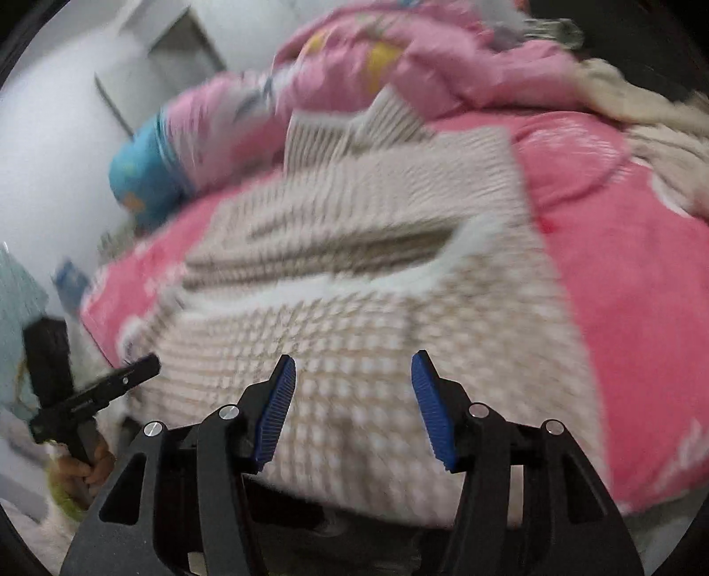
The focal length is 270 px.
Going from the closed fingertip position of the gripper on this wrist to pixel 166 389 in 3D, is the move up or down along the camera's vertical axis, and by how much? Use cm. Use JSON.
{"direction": "down", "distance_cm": 5.8}

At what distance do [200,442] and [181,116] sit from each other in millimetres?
767

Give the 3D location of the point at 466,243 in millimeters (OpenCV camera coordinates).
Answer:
(83, -37, 185)

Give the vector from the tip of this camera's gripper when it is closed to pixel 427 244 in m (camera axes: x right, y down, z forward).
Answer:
(0.057, -0.075, 0.074)

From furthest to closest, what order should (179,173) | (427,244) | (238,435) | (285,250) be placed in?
(179,173), (285,250), (427,244), (238,435)

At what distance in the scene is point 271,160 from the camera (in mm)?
568

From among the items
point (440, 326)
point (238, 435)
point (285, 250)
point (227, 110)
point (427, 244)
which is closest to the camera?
point (238, 435)

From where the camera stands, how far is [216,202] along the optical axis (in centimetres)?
59.7

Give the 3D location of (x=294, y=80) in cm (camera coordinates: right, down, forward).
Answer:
(-11.9, -43.4, 42.2)

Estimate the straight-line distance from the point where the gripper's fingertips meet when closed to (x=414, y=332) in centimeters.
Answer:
5.5

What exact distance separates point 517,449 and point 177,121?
0.835 meters

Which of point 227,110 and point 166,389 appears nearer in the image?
point 166,389

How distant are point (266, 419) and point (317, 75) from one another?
22.70 inches

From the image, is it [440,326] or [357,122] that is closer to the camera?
[440,326]

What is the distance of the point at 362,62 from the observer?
374mm

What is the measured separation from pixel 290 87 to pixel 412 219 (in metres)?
0.450

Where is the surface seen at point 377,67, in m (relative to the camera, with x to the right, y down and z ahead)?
(0.046, -0.417, 0.374)

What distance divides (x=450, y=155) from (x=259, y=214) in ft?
0.813

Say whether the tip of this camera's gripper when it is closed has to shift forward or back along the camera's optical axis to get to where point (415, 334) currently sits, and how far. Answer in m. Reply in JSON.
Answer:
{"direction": "forward", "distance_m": 0.038}

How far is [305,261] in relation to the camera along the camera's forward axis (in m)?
0.246

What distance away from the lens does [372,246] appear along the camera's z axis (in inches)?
8.63

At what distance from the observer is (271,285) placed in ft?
0.864

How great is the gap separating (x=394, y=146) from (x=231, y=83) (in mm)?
433

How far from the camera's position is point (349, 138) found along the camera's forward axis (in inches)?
13.71

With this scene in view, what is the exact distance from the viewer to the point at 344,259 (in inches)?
9.10

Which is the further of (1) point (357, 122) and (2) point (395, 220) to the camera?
(1) point (357, 122)

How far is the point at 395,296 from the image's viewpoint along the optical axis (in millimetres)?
189
